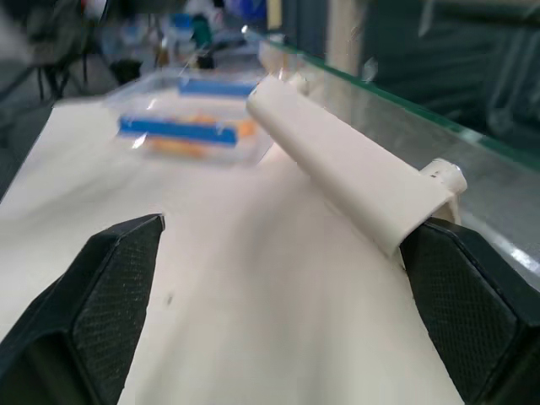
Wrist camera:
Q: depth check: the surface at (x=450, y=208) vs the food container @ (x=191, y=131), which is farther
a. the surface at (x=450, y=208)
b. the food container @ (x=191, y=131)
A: b
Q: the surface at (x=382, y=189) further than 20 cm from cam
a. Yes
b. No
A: b
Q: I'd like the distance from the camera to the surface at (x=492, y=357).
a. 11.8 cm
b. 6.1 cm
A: b
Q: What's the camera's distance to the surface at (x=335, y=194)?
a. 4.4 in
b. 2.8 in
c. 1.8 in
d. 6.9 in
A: a
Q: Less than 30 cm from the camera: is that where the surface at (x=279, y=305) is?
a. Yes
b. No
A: a
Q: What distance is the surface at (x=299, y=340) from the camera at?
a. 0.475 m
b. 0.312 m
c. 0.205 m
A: c
